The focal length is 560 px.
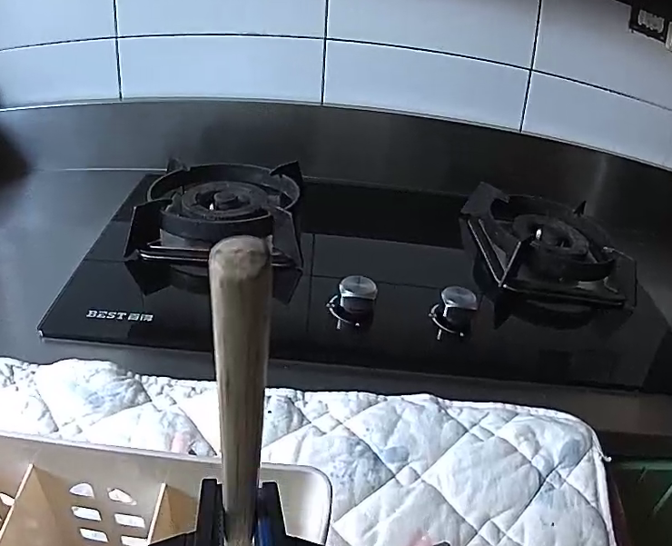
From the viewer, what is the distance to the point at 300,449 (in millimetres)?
391

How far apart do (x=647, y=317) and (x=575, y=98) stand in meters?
0.39

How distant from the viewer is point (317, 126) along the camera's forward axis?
87.3cm

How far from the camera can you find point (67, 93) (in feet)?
2.79

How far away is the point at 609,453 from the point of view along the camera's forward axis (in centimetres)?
49.6

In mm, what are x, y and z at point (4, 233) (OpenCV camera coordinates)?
(-459, -70, 687)

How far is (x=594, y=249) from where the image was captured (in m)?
0.69

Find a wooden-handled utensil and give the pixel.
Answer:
[242,377]

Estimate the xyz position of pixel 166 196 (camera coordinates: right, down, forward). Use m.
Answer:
(-0.211, -0.100, 0.685)

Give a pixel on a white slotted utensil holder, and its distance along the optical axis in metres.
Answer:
[87, 522], 0.226 metres

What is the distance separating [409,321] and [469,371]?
0.09m

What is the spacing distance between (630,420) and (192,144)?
0.74m

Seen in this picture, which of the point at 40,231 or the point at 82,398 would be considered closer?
the point at 82,398

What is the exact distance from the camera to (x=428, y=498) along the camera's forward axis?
1.207 ft

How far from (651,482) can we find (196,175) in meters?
0.69

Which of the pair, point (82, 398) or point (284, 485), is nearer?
point (284, 485)

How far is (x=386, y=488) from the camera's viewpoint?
375 mm

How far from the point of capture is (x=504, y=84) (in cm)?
85.4

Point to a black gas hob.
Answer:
[369, 277]

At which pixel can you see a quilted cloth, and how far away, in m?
(459, 468), 0.394 m
